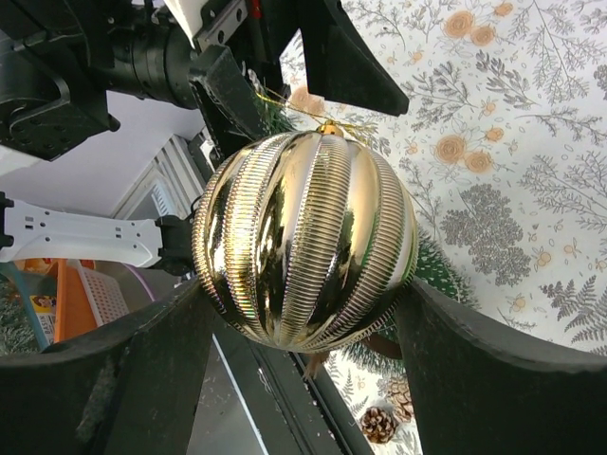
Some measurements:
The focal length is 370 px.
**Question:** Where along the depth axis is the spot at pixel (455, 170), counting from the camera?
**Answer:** 19.4 inches

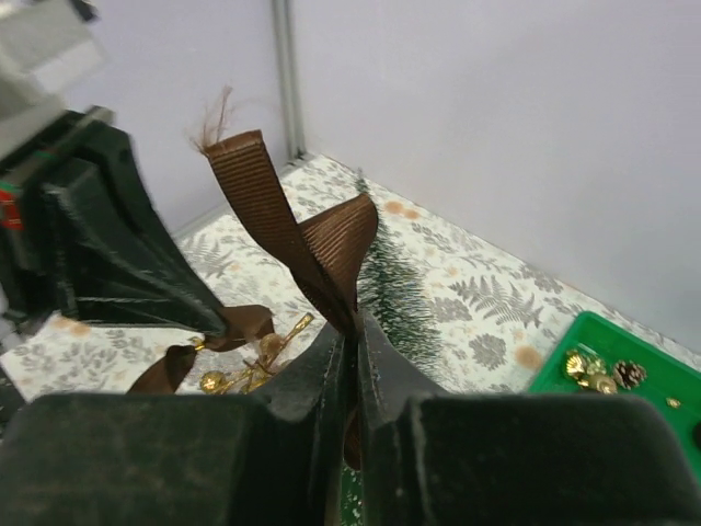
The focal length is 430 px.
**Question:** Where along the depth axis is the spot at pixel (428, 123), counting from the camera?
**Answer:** 29.2 inches

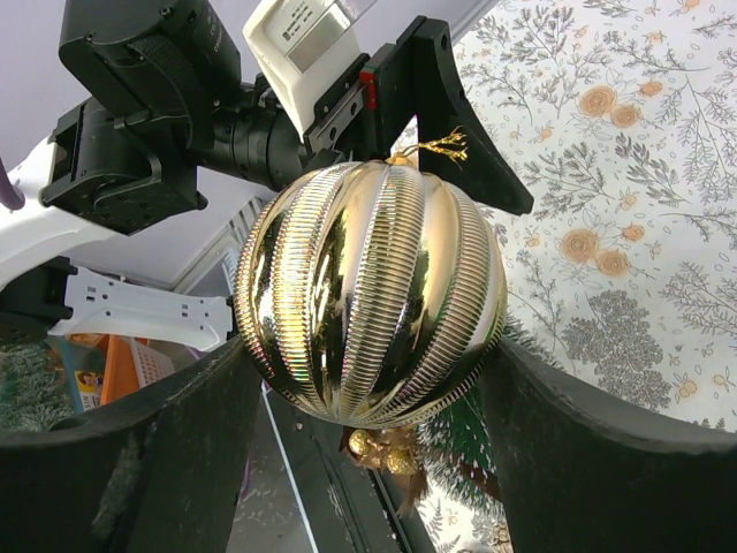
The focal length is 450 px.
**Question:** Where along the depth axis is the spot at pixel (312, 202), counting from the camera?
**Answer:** 4.3 inches

